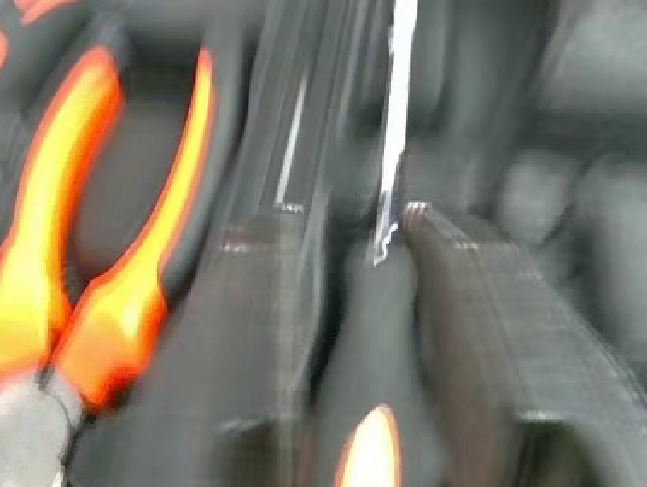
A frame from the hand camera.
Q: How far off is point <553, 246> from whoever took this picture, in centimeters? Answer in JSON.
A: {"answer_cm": 15.4}
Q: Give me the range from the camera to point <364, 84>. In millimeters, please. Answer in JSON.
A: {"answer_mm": 171}
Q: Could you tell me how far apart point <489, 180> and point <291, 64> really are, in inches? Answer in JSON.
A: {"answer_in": 2.2}
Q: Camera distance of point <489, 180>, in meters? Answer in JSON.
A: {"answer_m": 0.163}
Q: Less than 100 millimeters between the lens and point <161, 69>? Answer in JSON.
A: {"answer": false}
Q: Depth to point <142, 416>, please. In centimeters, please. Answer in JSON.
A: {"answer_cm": 10.7}
